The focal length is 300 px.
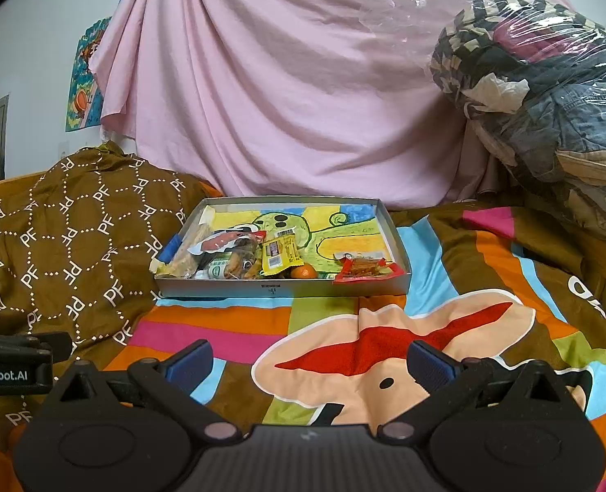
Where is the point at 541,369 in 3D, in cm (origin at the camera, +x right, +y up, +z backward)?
(7.3, -3.6, -6.5)

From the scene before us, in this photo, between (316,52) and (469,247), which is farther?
(316,52)

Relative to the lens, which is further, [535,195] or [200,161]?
[200,161]

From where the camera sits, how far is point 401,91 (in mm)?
603

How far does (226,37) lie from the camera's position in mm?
575

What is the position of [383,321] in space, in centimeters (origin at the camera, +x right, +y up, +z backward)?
(9.5, -8.8, -34.2)

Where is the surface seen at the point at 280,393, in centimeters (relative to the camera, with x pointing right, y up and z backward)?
(-2.4, -15.1, -28.6)

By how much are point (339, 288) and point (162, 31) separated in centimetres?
72.9

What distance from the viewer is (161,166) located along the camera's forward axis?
2.094ft

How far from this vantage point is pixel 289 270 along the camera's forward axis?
0.400 metres

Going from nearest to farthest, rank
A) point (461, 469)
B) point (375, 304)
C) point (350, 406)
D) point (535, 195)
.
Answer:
1. point (461, 469)
2. point (350, 406)
3. point (375, 304)
4. point (535, 195)

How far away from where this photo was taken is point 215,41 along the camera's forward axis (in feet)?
1.956

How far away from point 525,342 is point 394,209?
413mm

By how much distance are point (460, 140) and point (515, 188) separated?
0.173 metres

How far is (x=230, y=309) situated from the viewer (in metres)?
0.379

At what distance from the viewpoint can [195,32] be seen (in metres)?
0.575

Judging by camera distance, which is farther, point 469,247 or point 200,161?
point 200,161

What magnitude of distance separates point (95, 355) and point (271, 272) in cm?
25.2

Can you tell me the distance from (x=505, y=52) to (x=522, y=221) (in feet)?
0.911

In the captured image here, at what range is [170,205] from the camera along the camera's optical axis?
1.617ft

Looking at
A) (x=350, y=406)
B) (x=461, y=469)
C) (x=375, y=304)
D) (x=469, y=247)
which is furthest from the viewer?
(x=469, y=247)

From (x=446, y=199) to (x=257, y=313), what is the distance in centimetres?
47.3

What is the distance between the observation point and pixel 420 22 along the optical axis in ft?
1.697
